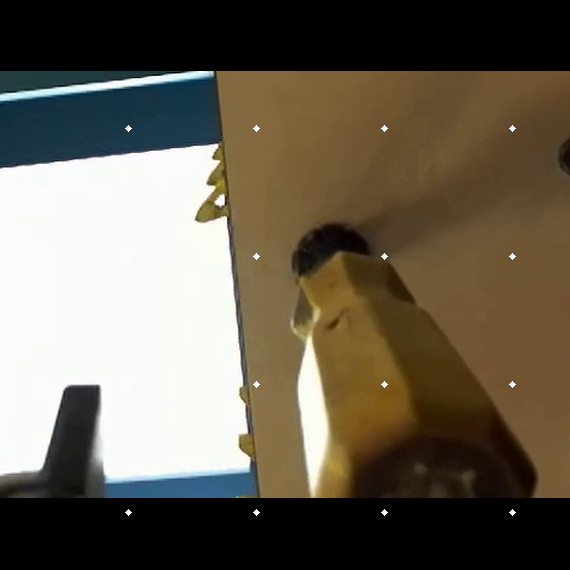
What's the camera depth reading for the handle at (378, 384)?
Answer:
16 cm
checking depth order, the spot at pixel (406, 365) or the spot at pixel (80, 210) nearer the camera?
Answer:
the spot at pixel (406, 365)
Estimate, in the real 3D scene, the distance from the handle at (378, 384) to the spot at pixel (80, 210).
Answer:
317 cm
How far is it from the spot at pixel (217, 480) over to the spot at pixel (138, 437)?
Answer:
37 cm
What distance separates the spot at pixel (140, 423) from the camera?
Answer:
344 cm
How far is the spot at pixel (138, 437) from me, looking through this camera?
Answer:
346 cm
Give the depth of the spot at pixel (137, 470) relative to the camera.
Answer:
349 cm
